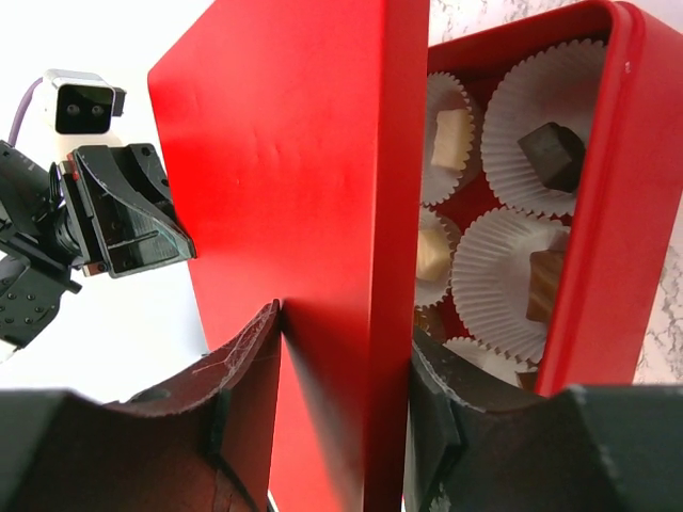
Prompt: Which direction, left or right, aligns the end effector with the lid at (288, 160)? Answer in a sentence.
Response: The lid at (288, 160) lies to the gripper's left.

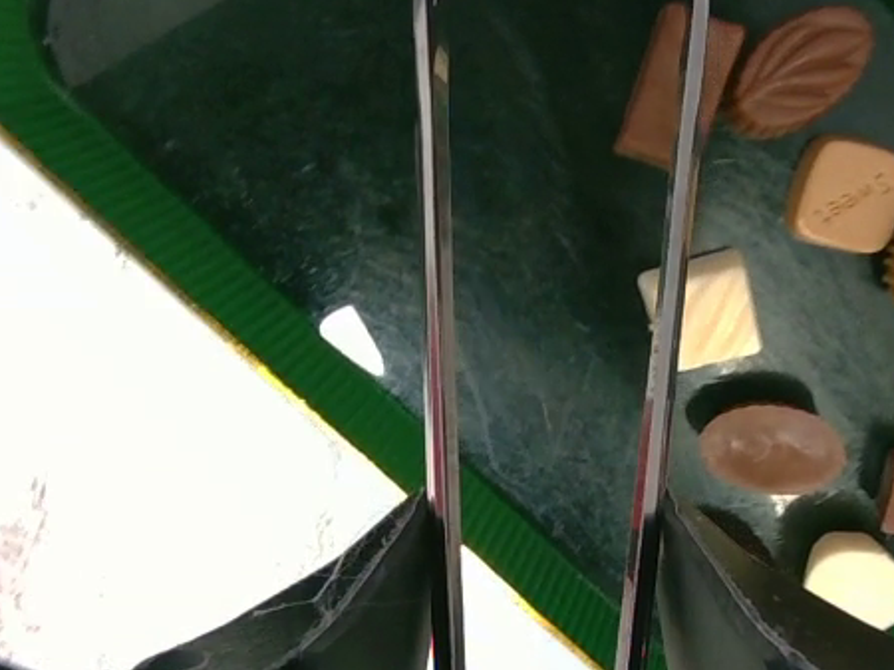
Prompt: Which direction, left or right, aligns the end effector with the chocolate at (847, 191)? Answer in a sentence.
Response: The chocolate at (847, 191) lies to the gripper's right.

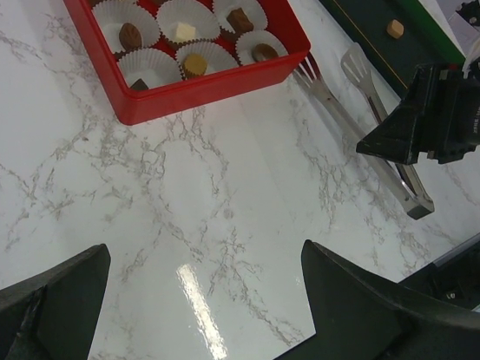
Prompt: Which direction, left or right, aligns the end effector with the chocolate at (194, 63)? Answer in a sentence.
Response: The chocolate at (194, 63) lies to the gripper's left.

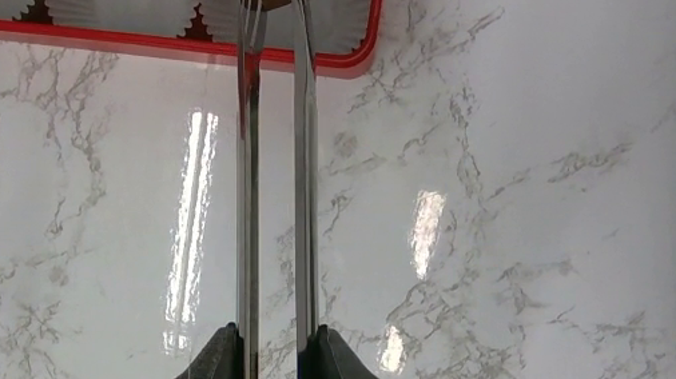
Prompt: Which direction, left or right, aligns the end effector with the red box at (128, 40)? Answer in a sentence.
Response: The red box at (128, 40) lies to the gripper's left.

